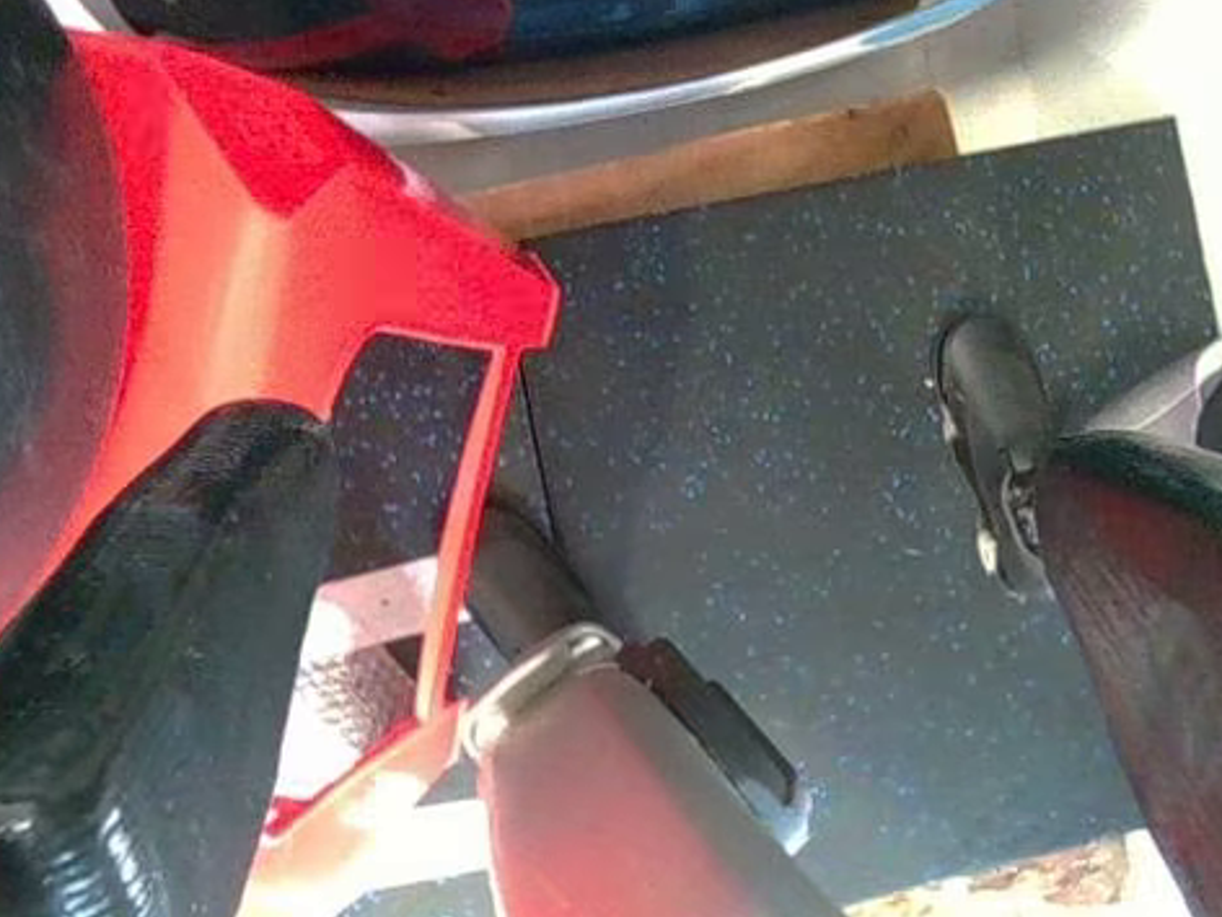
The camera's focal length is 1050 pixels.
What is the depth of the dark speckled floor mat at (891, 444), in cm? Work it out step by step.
True size ≈ 47.1 cm
Endpoints: (840, 184), (974, 868)
Apparent size = √((974 - 840)² + (868 - 184)²) = 697 px
Distance from the camera = focal length · true size / apparent size = 1050 · 47.1 / 697 = 71.0 cm
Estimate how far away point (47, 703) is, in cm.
5.9
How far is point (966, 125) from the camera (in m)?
0.768
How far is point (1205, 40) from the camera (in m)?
0.702
